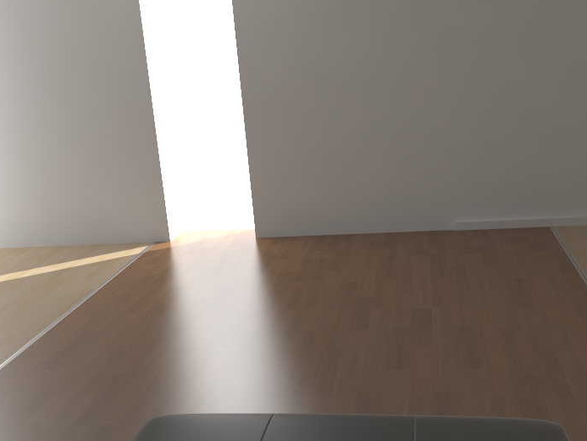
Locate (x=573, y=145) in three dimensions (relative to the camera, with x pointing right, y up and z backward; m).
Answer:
(1.93, 0.52, -5.30)

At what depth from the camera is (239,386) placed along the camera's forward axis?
3325 millimetres

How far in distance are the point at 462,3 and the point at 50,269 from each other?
11.4 feet

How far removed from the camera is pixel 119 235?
19.8 ft

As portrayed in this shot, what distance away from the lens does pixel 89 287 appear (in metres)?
4.95

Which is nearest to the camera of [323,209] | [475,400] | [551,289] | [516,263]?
[475,400]

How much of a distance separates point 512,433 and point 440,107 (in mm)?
3566

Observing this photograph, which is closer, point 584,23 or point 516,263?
point 516,263

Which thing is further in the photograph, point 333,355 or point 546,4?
point 546,4

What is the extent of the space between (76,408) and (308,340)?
1.17 m

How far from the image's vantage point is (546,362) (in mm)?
3320

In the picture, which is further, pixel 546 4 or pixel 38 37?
pixel 38 37

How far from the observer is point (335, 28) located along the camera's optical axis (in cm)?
536

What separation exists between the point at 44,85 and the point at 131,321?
2.49 m

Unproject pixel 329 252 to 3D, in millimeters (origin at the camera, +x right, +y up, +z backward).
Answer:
(248, -223, -5278)

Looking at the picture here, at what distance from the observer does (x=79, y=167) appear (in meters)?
5.93

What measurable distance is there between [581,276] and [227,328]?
2046 mm

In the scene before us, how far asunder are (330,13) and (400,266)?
1874 mm

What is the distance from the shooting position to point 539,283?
4.30 meters

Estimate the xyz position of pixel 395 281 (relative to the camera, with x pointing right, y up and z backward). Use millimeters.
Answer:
(611, -365, -4554)

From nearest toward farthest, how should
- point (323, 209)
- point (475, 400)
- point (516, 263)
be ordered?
point (475, 400), point (516, 263), point (323, 209)

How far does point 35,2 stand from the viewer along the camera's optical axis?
566 centimetres

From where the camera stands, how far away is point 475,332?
3.70 meters
